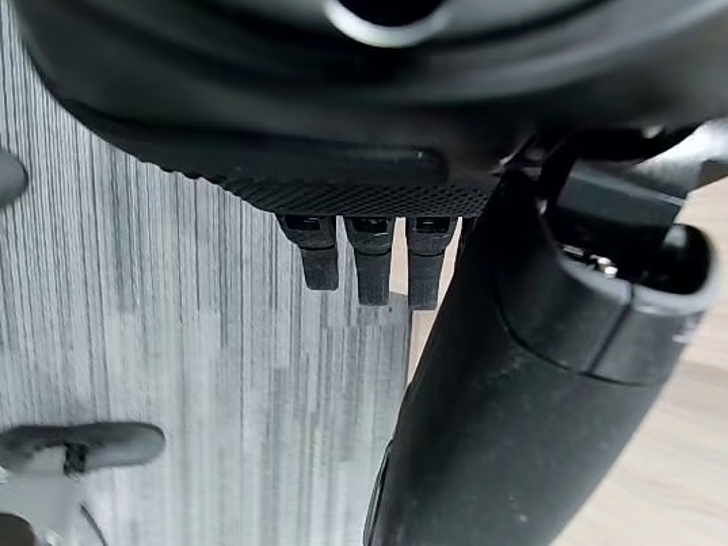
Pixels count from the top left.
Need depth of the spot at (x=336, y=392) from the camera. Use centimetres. About 80.8cm.
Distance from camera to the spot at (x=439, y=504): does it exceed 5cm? yes
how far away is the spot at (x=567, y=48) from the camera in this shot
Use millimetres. Its depth is about 44mm.
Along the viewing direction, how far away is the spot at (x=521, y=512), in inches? Roughly 2.8in.
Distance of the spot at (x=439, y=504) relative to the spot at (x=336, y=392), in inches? Just about 29.9in.
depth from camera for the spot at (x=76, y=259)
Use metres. About 0.608m from the camera.
